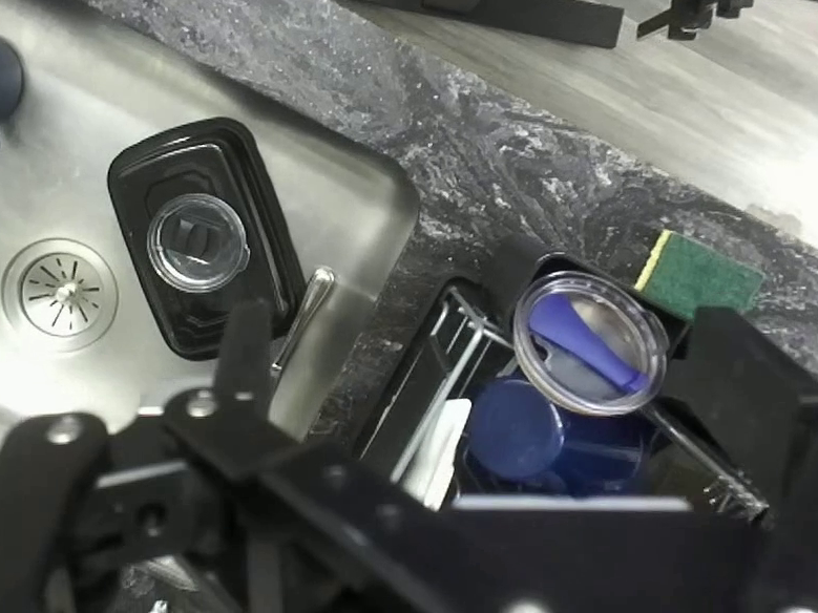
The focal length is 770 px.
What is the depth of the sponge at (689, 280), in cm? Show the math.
Physical span: about 8.9 cm
Edge pixels: (642, 257), (748, 309)
Span in the image = sqrt((748 - 642)^2 + (309 - 257)^2) = 118 px
Distance from the camera = focal length * physical span / span in the image = 770 * 8.9 / 118 = 58.1 cm
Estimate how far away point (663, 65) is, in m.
1.47
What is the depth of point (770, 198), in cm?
151.1
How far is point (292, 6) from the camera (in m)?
0.58
